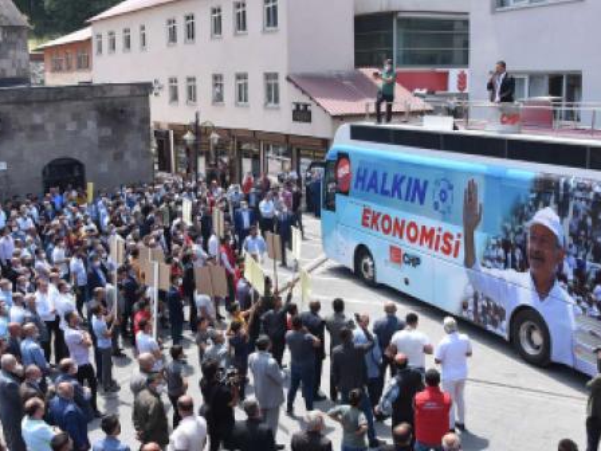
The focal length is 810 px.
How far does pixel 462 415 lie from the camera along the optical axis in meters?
11.2

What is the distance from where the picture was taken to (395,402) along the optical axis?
995cm

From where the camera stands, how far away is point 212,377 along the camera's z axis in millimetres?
9700

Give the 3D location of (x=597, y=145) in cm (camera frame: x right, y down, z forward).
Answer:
(426, -114, 1186)

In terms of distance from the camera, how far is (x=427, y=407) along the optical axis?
9.10 metres

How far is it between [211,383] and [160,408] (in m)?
0.82

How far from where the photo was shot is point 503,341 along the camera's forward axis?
587 inches

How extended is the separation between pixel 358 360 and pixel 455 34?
93.8 ft

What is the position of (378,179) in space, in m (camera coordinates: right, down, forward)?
(1.65, -0.98, 17.24)

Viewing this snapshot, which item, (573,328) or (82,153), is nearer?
(573,328)

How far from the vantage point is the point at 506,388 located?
12.8 meters

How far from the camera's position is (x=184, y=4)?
3931 centimetres

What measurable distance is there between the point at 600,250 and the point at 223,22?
1087 inches

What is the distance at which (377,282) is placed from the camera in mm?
17956

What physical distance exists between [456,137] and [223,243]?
18.4ft

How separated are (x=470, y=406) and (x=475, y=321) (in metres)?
2.75

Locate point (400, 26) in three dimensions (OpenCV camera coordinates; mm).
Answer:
(4203, -8395, 34506)

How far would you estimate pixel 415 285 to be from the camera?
53.9 feet

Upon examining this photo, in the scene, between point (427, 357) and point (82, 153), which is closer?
point (427, 357)

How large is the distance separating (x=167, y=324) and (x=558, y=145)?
814cm

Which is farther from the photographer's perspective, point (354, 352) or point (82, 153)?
point (82, 153)

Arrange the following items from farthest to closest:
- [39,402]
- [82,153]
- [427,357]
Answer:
[82,153] > [427,357] > [39,402]

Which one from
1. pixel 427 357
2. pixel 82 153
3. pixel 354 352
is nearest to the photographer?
pixel 354 352
